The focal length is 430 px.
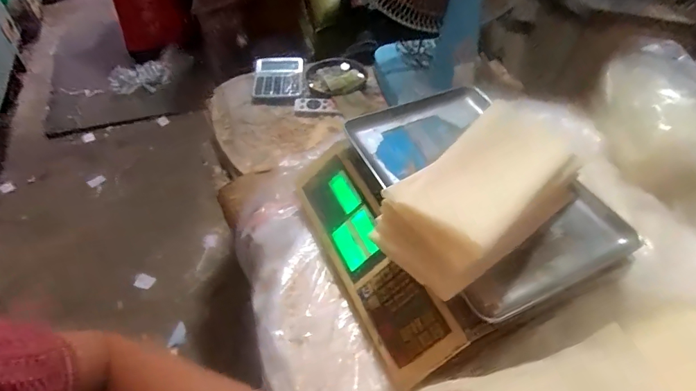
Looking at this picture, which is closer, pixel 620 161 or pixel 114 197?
pixel 620 161

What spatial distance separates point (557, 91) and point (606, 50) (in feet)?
0.417

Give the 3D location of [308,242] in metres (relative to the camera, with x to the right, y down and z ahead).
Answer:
(-0.056, 0.065, 0.608)

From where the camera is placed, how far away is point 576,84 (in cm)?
98.3

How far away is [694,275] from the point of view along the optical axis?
56.2 centimetres

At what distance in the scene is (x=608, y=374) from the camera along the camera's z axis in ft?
1.344

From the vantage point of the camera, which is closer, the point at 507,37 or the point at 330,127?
the point at 330,127

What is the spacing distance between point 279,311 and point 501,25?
2.526ft

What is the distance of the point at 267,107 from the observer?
88.3cm

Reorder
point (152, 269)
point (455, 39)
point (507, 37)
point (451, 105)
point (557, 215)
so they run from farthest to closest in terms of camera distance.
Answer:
point (152, 269) → point (507, 37) → point (455, 39) → point (451, 105) → point (557, 215)

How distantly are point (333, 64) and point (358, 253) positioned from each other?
0.557 metres

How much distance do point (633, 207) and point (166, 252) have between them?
106.2 cm

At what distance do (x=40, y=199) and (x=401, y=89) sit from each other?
1159 millimetres

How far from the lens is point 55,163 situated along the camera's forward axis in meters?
1.343

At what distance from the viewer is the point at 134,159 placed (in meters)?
1.538

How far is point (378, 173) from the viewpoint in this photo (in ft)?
1.888

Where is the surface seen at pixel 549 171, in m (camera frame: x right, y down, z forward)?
(0.227, -0.027, 0.490)

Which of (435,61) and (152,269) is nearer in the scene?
(435,61)

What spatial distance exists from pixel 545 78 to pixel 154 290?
43.45 inches

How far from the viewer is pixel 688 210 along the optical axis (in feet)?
2.062

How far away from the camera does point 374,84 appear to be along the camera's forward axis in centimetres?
94.7

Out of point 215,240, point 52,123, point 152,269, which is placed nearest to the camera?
point 152,269

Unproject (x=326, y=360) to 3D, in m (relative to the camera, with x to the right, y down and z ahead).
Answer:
(-0.025, 0.191, 0.504)
